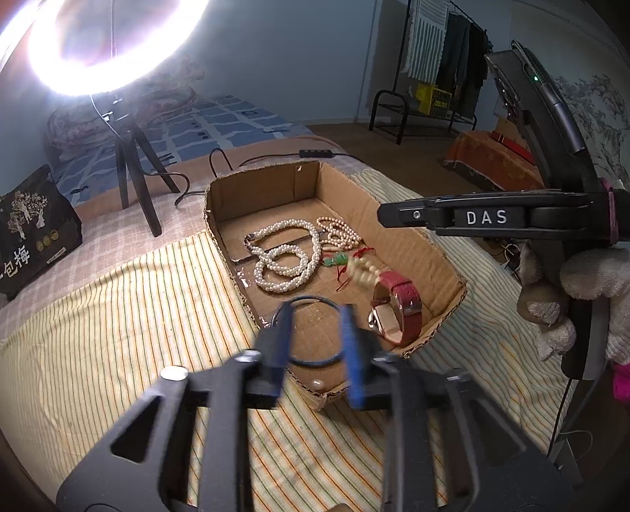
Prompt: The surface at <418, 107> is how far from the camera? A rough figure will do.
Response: approx. 168 cm

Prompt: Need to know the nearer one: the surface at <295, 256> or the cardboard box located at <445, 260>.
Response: the cardboard box located at <445, 260>

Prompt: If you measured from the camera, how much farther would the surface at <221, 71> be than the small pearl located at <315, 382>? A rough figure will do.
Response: approx. 97 cm

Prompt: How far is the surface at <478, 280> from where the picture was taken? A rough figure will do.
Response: approx. 28 cm

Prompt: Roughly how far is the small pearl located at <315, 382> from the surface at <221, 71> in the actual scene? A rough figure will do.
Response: approx. 166 cm

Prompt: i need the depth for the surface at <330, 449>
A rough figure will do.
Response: approx. 14 cm

